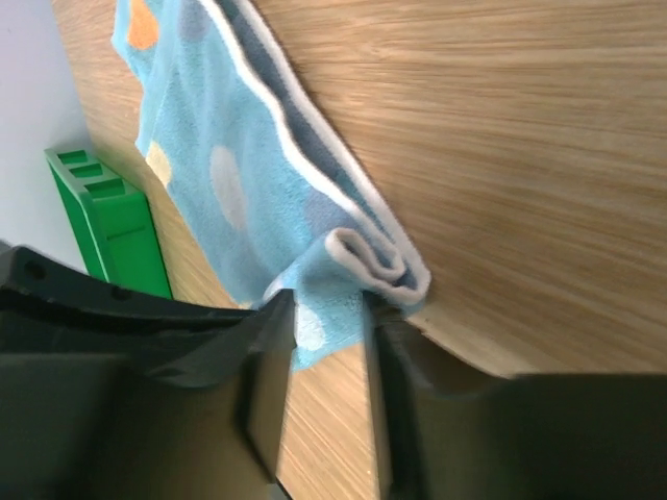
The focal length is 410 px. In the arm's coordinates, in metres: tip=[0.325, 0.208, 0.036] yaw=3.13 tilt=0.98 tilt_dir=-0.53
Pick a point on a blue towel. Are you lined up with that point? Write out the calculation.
Blue towel: pixel (281, 208)
Spot straight below the gripper: (337, 294)
Gap right in the image ≈ -0.035 m
Gap up in the image ≈ 0.024 m
Image right, in the arm's axes = (cos(yaw), sin(yaw)) = (cos(3.13), sin(3.13)) = (-1.000, 0.012)
Image up, in the arm's axes = (-sin(yaw), cos(yaw)) = (-0.012, -1.000)
Move = gap right × image right + gap up × image up = -0.035 × (-1.000, 0.012) + 0.024 × (-0.012, -1.000) = (0.035, -0.024) m
New position = tip + move = (0.325, 0.208) + (0.035, -0.024) = (0.360, 0.184) m
Length of the move = √(0.035² + (-0.024)²) = 0.042 m
Lined up (within 0.02 m)? 0.042 ≥ 0.02, so no
